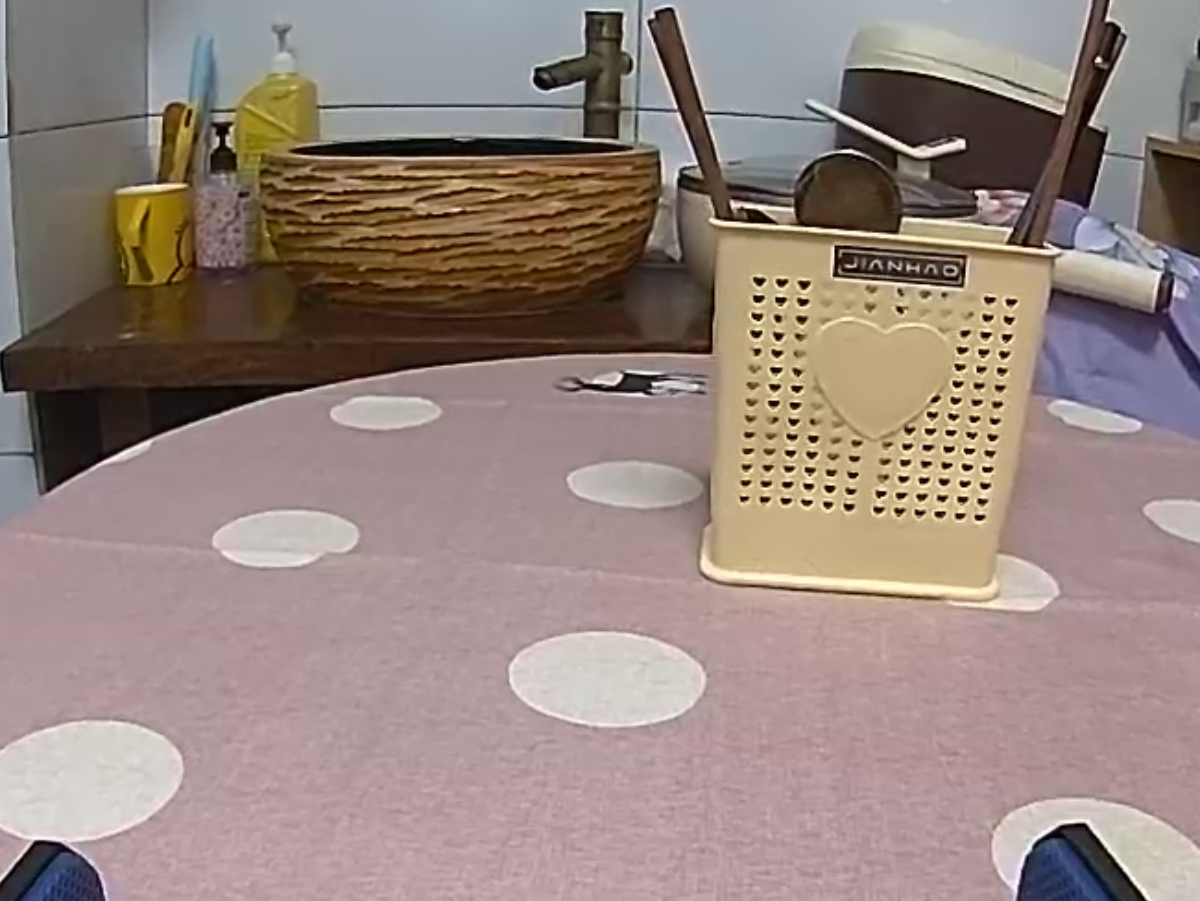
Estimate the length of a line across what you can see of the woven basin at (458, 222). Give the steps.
Real size ≈ 35.2 cm
Opposite edges: (263, 227), (652, 227)
Size in pixels = 652 - 263 = 389 px
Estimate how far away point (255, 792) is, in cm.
33.4
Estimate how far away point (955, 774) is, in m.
0.350
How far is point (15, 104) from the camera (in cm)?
87.9
